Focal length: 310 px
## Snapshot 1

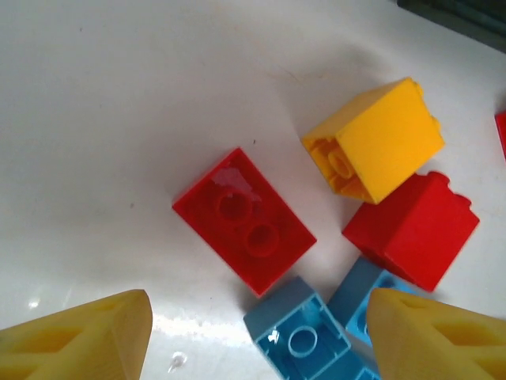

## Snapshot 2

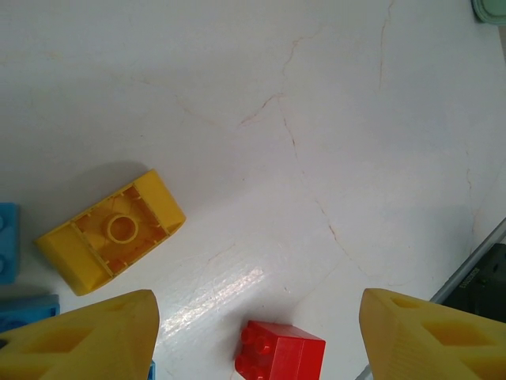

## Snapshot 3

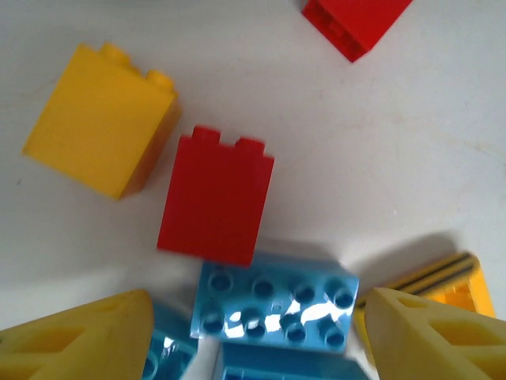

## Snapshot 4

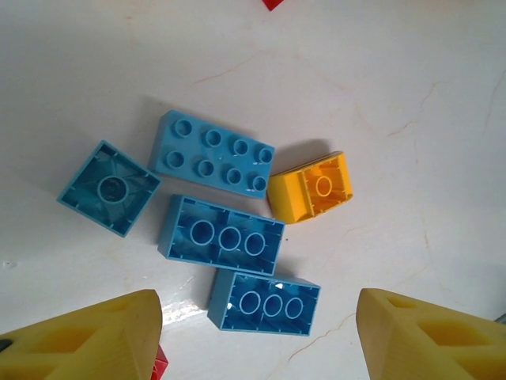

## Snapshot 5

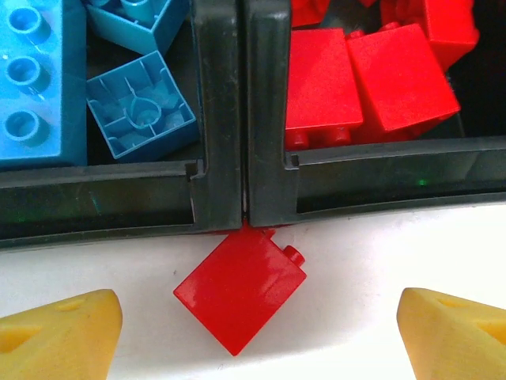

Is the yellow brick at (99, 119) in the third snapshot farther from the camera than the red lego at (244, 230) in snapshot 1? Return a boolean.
false
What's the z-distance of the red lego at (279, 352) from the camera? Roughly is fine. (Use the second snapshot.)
about 17 centimetres
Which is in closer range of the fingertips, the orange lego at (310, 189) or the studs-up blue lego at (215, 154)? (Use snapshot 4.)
the studs-up blue lego
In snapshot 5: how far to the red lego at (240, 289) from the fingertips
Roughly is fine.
about 2 centimetres
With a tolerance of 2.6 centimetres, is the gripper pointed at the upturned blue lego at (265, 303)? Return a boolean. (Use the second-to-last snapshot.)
false
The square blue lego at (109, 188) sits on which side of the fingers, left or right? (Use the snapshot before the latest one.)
left
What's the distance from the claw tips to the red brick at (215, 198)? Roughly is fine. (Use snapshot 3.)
about 4 centimetres
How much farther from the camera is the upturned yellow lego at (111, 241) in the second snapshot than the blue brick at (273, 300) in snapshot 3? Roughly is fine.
2 centimetres
